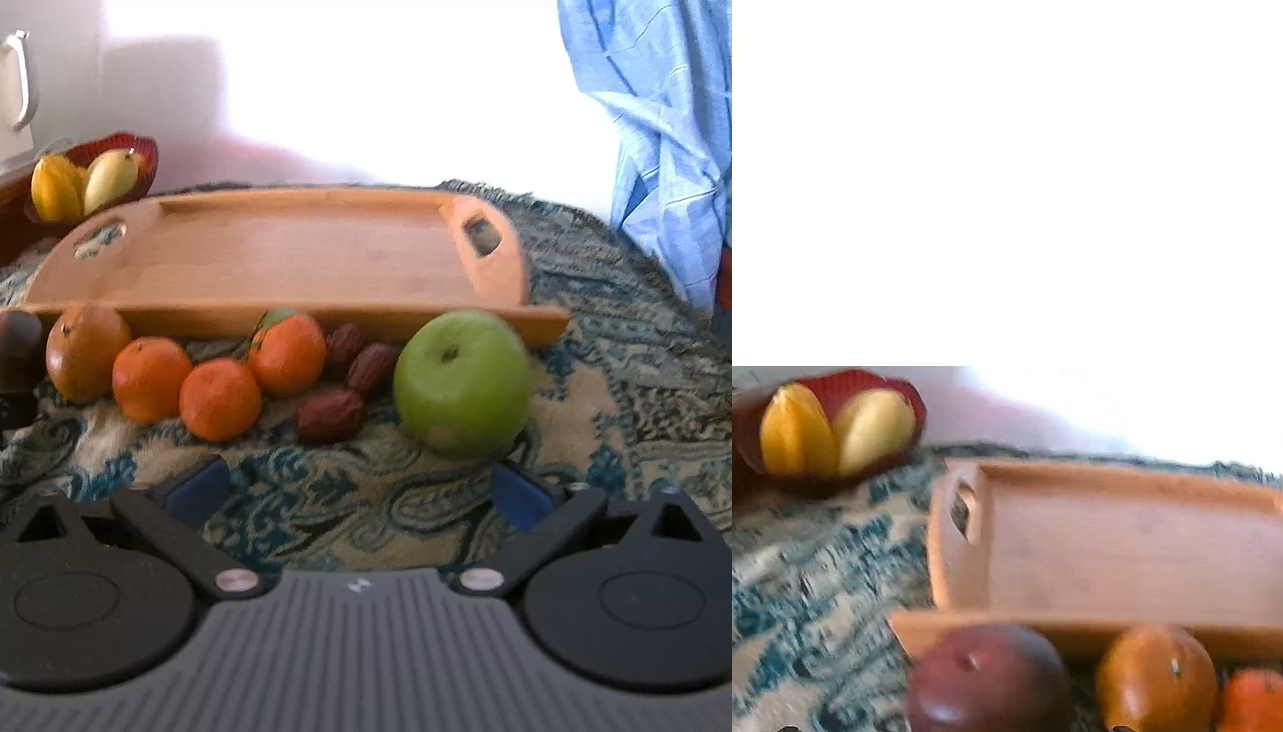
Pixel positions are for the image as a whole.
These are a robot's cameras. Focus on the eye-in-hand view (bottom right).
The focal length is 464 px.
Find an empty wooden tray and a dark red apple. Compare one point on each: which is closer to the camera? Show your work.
Empty wooden tray: at (1160, 550), depth ≈ 30.2 cm
Dark red apple: at (989, 700), depth ≈ 15.8 cm
Depths: 15.8 < 30.2
Closer to the camera: dark red apple
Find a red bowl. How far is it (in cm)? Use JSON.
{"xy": [837, 433], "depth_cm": 43.8}
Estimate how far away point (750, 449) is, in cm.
43.3
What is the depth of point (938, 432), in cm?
67.9
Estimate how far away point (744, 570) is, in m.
0.322
